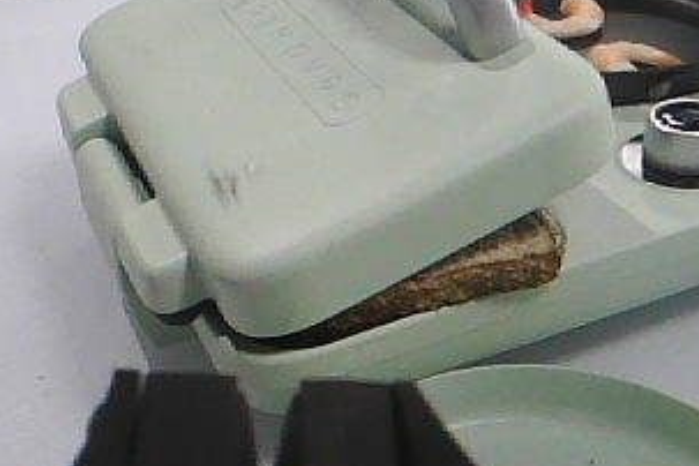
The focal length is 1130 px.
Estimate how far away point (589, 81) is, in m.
0.41
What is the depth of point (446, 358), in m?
0.43
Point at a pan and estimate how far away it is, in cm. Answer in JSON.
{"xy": [686, 1], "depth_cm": 61.6}
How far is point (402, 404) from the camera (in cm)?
10.7
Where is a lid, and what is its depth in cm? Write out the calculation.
Location: (291, 137)
Opposite edges: (100, 229), (513, 7)
Apparent span = √((513 − 100)² + (229 − 7)²) = 469 px
True span ≈ 18.7 cm
Distance from the camera = focal length × true span ÷ apparent span = 1130 × 18.7 ÷ 469 = 45.1 cm
